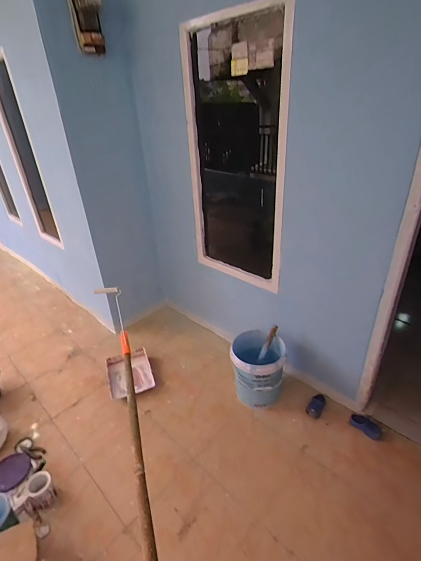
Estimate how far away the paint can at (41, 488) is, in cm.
144.1
